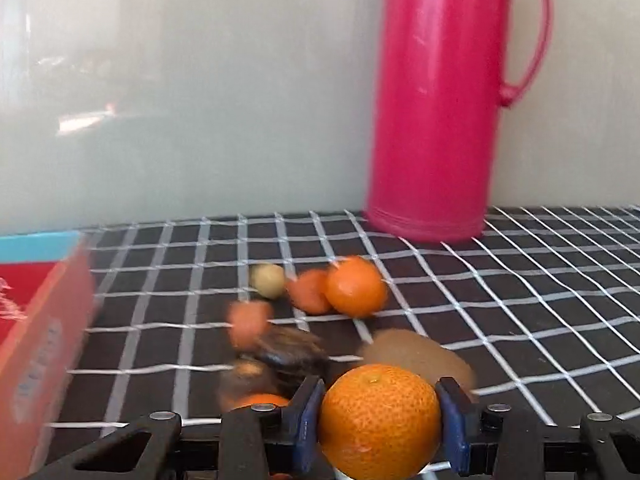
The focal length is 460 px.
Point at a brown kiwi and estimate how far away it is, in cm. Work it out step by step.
Pixel: (418, 357)
Opposite edges: (369, 342), (474, 372)
Apparent size = √((474 - 369)² + (372 - 342)²) = 109 px
Physical size ≈ 5.5 cm
Distance from the camera = focal length × physical size / apparent size = 460 × 5.5 / 109 = 23.2 cm
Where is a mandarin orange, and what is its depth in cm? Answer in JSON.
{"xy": [380, 421], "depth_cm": 11.4}
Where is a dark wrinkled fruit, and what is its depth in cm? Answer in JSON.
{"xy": [289, 354], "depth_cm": 23.9}
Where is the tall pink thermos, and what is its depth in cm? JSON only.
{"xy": [443, 69], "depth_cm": 39.8}
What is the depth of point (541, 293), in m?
0.381
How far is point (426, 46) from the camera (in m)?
0.391
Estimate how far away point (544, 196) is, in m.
0.630
